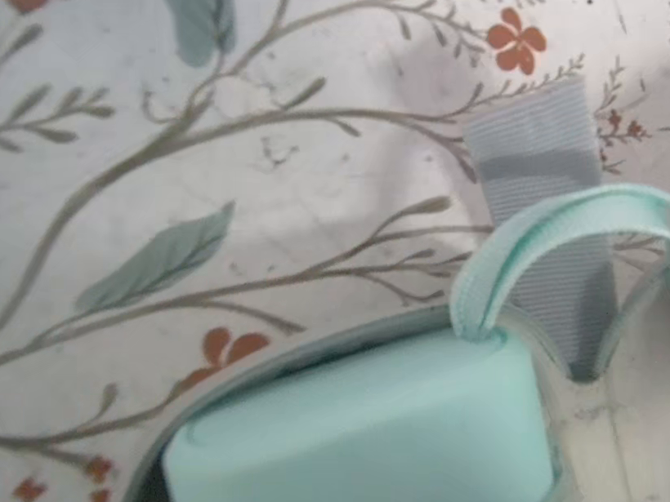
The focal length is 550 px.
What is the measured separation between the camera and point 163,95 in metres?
0.104

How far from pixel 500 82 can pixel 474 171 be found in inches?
0.81

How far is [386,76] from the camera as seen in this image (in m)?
0.113

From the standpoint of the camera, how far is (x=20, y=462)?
0.320 ft

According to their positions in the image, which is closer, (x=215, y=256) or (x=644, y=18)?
(x=215, y=256)

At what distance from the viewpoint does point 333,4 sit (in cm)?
11.1

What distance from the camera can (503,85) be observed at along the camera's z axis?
0.393 feet

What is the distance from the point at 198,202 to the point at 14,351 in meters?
0.036

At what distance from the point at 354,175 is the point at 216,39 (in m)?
0.033

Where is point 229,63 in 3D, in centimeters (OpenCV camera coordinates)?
(-1.8, -3.2, 10.7)

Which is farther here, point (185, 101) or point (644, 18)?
point (644, 18)

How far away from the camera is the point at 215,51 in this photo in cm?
10.6

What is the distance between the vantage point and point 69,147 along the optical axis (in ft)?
0.331

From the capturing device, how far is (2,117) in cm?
9.9

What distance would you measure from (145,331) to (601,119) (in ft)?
0.357

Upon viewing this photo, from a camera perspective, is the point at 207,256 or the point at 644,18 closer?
the point at 207,256

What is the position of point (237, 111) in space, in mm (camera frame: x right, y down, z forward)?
(-17, -24, 107)

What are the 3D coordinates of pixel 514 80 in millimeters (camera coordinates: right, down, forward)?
(41, -36, 120)

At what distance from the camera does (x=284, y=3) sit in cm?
10.9

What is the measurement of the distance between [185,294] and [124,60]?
3.9 cm

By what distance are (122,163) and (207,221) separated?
0.016m
